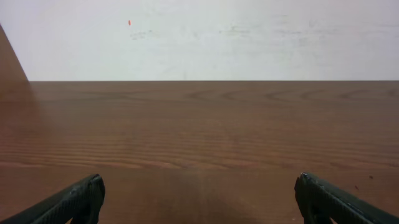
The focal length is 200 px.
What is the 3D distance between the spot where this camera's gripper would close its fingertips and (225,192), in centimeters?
20.3

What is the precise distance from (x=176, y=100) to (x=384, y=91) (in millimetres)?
551

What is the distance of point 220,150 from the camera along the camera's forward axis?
0.35m

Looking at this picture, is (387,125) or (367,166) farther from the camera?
(387,125)

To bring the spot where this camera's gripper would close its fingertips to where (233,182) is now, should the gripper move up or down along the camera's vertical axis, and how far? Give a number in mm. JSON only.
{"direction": "down", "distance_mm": 68}

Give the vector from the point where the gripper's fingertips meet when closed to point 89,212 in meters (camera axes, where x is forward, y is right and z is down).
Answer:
(-0.012, -0.045, 0.008)

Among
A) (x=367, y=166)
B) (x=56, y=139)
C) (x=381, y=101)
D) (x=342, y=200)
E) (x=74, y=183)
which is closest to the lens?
(x=342, y=200)

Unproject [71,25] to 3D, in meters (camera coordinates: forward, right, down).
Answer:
(0.524, -0.340, -0.227)

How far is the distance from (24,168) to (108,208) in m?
0.17

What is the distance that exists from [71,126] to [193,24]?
37.3cm

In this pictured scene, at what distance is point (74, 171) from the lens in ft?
1.02

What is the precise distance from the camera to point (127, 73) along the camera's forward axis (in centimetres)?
59.3

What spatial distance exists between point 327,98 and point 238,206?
400 mm

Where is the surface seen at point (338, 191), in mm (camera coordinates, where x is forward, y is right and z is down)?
(72, 49, 28)

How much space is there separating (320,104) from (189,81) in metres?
0.35

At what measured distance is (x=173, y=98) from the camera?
51.2 cm

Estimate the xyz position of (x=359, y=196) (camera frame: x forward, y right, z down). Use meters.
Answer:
(0.272, 0.215, 0.114)

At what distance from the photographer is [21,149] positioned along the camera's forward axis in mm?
358

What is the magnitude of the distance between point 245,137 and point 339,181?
15.7 centimetres

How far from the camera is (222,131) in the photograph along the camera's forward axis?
39.5 cm

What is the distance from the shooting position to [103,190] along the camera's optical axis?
9.5cm

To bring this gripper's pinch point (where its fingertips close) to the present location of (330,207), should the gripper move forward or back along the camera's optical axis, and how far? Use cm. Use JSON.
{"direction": "back", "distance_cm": 2.3}

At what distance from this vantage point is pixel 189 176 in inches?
11.97

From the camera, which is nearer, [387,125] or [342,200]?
[342,200]

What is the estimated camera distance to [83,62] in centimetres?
57.6

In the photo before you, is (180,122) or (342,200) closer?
(342,200)

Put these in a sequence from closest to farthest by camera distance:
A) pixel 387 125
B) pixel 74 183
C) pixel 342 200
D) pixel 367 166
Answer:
pixel 342 200
pixel 74 183
pixel 367 166
pixel 387 125
